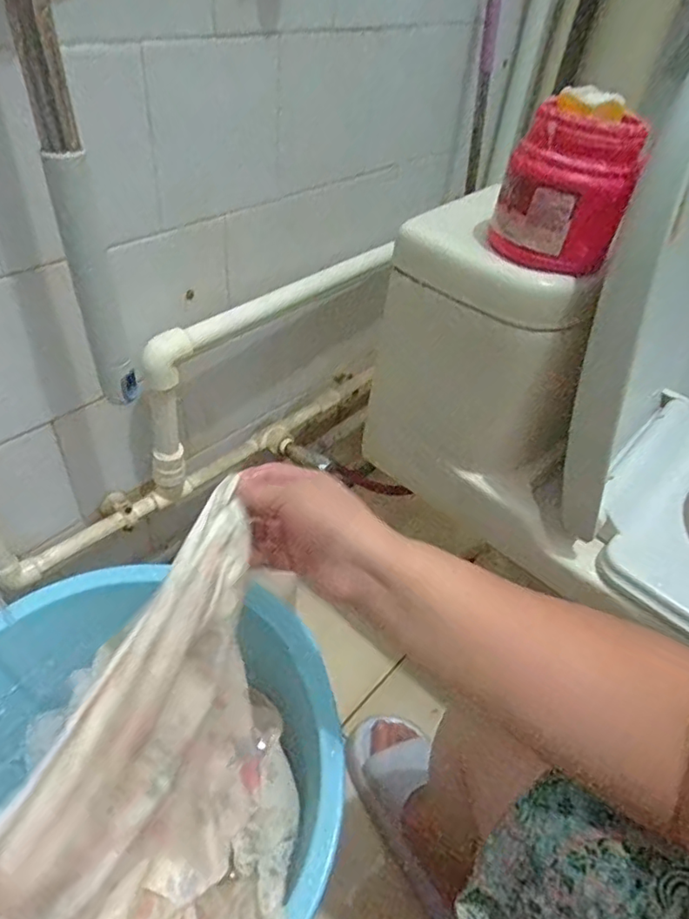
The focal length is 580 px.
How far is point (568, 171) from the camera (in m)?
0.410
